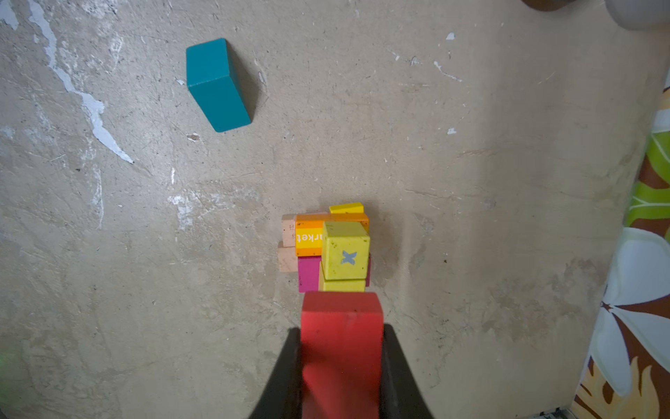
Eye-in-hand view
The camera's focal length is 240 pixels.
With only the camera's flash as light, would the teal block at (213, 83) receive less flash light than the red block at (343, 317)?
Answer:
yes
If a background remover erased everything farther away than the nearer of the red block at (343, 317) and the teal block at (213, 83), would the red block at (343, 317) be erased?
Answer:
no
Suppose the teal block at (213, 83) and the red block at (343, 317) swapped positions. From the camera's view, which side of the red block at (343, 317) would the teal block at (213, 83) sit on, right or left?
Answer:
right
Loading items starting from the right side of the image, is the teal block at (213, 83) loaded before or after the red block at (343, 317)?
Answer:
after
